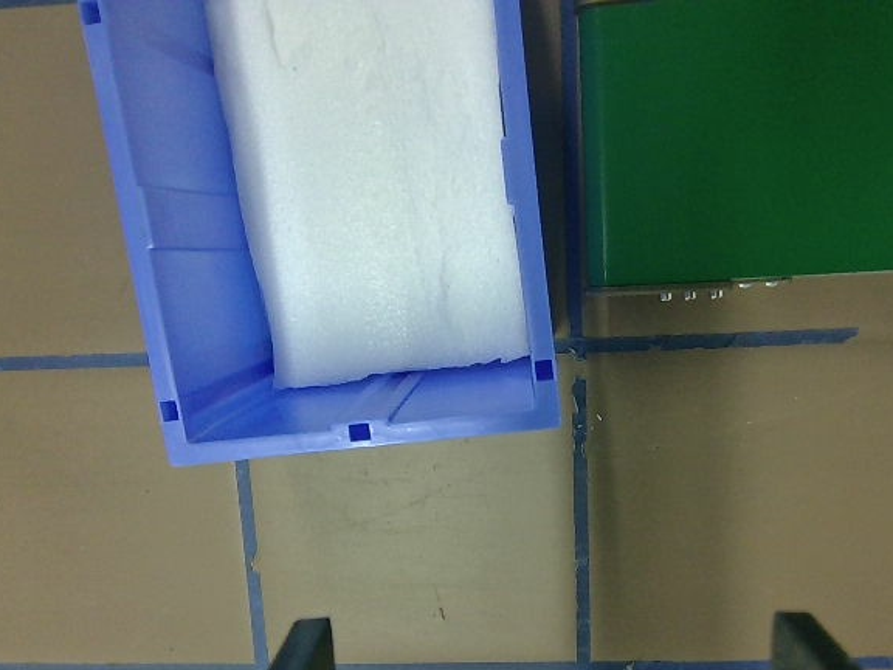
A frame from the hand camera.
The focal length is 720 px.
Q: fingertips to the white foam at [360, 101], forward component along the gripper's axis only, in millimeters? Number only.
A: 297
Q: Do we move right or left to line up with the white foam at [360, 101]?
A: left
